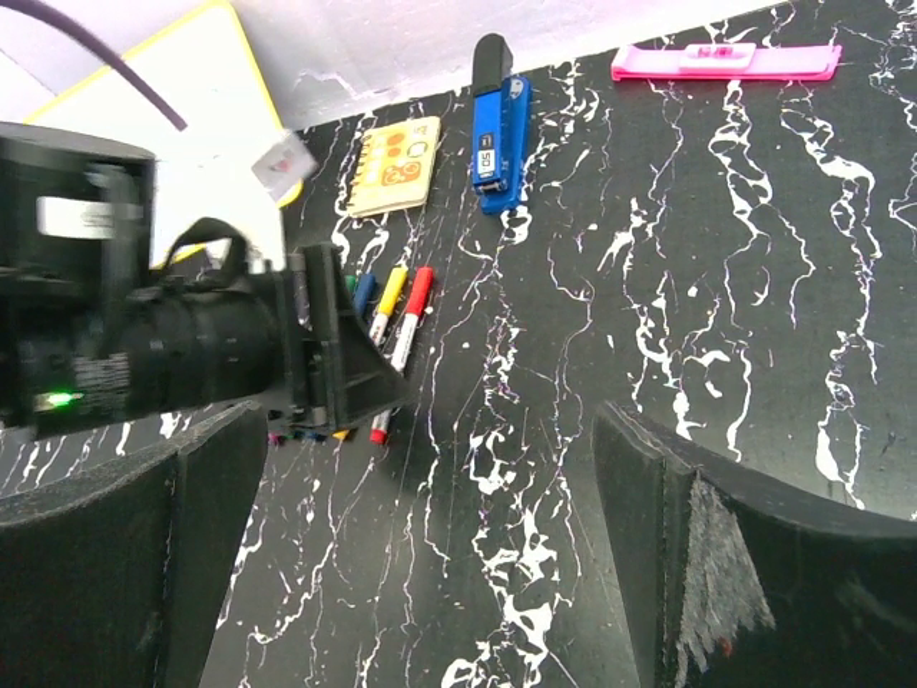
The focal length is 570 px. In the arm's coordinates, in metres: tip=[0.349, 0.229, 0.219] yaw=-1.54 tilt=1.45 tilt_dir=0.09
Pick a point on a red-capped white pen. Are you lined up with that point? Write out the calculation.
Red-capped white pen: at (424, 275)
Going straight down, the gripper lands at: (598, 554)
Error right in the picture ≈ -0.101 m
Error up in the picture ≈ 0.215 m
Picture right, in the arm's axes = (cos(yaw), sin(yaw)) = (cos(-1.54), sin(-1.54)) = (0.031, -1.000)
Picture up, in the arm's axes = (-sin(yaw), cos(yaw)) = (1.000, 0.031)
Move = error right * picture right + error up * picture up = -0.101 * (0.031, -1.000) + 0.215 * (1.000, 0.031) = (0.212, 0.108) m
Goal = tip + move = (0.349, 0.229) + (0.212, 0.108) = (0.561, 0.337) m
Length of the move = sqrt(0.212^2 + 0.108^2) = 0.238 m
Lined up (within 0.02 m)? 0.238 >= 0.02, so no
